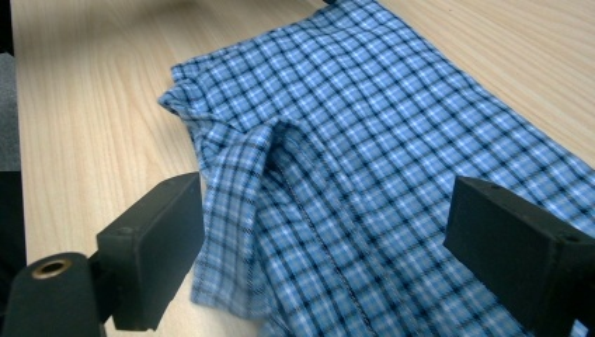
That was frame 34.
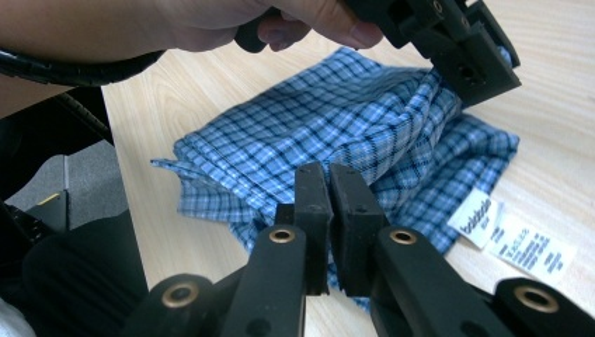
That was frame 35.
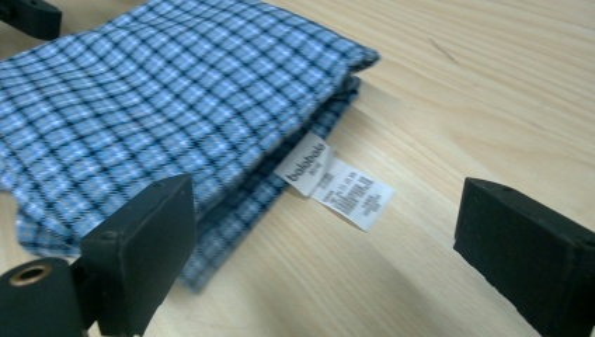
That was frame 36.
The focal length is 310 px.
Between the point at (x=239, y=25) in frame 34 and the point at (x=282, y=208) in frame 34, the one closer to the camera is the point at (x=282, y=208) in frame 34.
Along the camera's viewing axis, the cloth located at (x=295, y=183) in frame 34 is 14 cm out.
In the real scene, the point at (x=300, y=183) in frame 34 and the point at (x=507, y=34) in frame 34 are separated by 19 cm, point to point.
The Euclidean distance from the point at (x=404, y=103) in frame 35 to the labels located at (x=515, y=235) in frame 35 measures 9 cm.
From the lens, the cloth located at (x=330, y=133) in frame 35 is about 18 cm away.
